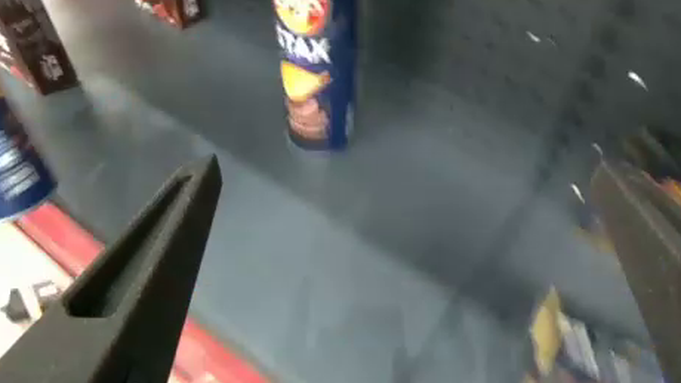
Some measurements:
Of the surface at (450, 126) and the surface at (370, 296), which lies nearer to the camera? Reply in plain English.
Between the surface at (370, 296) and the surface at (450, 126), the nearer to the camera turns out to be the surface at (370, 296).
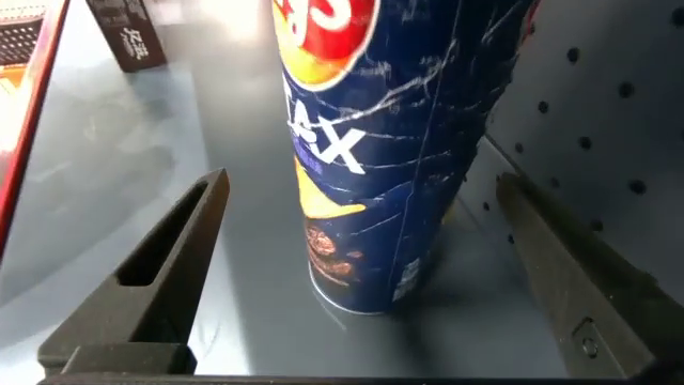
Of the surface at (664, 202) and the surface at (502, 368), which lies nearer to the camera? Reply in plain English.
Between the surface at (502, 368) and the surface at (664, 202), the nearer to the camera turns out to be the surface at (664, 202).
